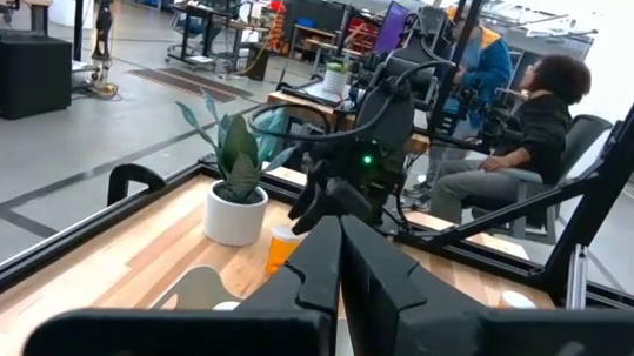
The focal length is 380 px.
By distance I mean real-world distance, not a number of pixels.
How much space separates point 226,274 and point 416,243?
0.39m

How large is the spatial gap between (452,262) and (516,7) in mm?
4617

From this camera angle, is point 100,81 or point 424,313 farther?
point 100,81

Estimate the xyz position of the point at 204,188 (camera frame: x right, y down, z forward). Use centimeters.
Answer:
(-23.0, 2.1, 77.3)

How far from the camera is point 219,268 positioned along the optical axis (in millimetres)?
559

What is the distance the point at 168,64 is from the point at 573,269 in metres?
5.67

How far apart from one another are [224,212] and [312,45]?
4.64 metres

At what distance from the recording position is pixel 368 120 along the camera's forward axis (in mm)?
489

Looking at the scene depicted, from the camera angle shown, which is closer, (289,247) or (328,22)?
(289,247)

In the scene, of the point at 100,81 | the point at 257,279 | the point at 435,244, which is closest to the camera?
the point at 257,279

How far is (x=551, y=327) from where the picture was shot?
35mm

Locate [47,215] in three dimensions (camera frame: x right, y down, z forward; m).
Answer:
(-1.419, 0.198, 1.967)

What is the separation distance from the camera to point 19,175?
223.0 cm

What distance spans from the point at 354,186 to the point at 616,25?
5.03 meters

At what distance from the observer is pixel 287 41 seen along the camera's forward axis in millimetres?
5015

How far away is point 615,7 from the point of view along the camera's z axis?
401.7 cm

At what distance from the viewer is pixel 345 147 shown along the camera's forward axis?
0.49 meters

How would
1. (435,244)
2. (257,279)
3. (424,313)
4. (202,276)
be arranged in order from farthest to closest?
(435,244) → (257,279) → (202,276) → (424,313)

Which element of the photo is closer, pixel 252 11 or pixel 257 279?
pixel 257 279

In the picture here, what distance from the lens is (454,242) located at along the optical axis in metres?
0.76

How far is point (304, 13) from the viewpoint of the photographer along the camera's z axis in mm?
4777

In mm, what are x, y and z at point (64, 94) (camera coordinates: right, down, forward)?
(-2249, -743, 3300)
